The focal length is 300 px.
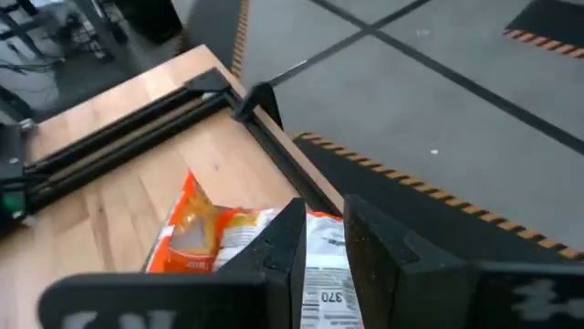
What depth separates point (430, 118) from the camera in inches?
55.22

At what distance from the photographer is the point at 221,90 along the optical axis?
1.437 feet

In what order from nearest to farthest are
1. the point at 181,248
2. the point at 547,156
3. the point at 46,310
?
the point at 46,310 < the point at 181,248 < the point at 547,156

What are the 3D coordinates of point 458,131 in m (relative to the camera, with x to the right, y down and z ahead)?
(0.765, -0.155, 1.347)

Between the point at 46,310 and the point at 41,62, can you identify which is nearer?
the point at 46,310

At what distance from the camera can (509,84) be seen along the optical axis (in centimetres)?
147.3

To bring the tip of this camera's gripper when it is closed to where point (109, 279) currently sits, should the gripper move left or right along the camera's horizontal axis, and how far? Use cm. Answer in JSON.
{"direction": "left", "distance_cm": 3.2}

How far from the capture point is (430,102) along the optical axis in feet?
4.78

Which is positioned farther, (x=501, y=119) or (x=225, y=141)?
(x=501, y=119)

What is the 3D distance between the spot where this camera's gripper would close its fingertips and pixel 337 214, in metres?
0.21

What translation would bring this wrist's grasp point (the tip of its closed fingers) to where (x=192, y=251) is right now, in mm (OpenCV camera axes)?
(-84, 46, 109)

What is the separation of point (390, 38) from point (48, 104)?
192.1cm

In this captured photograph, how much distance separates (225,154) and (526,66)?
1.80 m

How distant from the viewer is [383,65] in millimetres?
1649

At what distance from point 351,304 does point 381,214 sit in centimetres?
10.9

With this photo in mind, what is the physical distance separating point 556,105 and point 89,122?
5.966ft

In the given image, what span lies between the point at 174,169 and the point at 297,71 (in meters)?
1.43

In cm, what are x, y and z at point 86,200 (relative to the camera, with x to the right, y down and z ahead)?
(-27.1, 4.7, 38.6)

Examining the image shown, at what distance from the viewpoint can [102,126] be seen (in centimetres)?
46.0

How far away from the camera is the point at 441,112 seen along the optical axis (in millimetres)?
1414

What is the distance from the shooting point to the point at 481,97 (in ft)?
4.74

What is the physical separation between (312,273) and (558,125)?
5.403ft

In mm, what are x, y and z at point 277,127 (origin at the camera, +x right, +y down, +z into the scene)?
(-19, -50, 397)

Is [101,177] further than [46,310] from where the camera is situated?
Yes

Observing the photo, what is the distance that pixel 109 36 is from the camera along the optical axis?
136.5cm

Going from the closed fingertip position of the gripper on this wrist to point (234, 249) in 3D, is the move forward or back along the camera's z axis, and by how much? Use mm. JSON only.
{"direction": "forward", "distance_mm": 160}

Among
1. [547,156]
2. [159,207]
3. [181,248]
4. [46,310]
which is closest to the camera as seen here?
[46,310]
